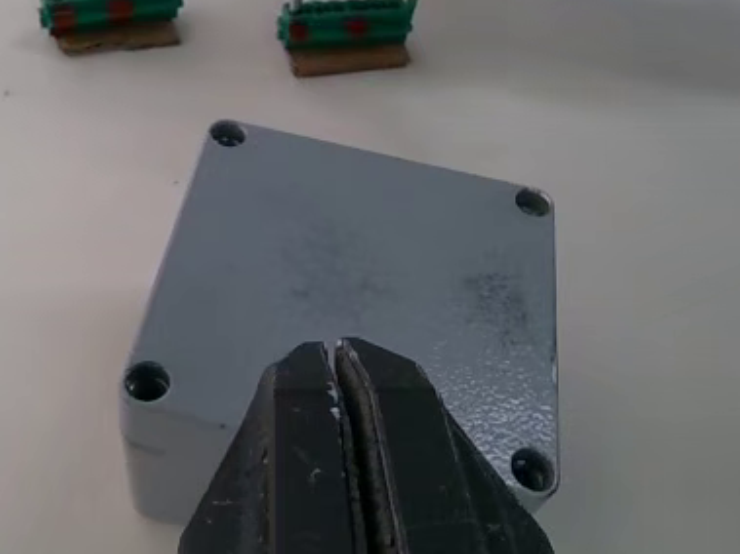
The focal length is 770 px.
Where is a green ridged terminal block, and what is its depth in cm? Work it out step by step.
Location: (346, 22)
Opposite edges: (277, 29), (413, 17)
Size in the image = sqrt((413 - 277)^2 + (29 - 17)^2) = 137 px
Physical size ≈ 4.4 cm
Distance from the camera = focal length * physical size / size in the image = 770 * 4.4 / 137 = 24.7 cm
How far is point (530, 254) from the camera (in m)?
0.151
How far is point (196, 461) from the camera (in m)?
0.135
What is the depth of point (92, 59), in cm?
24.2
